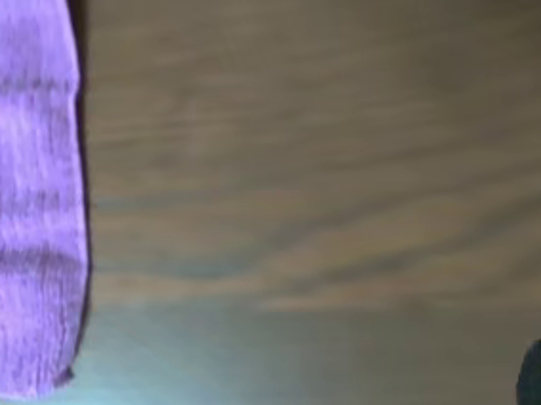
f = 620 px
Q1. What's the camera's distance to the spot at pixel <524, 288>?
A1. I'd say 10.1in.

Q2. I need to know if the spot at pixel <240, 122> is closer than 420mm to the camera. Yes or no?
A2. yes

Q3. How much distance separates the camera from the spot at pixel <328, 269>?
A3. Roughly 10.4in from the viewpoint.

